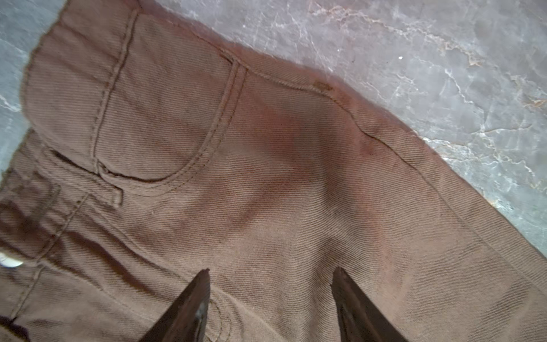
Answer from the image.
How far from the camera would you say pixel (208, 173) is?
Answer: 13.6 centimeters
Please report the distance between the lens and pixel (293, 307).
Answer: 14.5 centimeters
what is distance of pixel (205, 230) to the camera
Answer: 13.6 centimeters
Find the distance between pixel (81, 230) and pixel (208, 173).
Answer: 9.1 centimeters
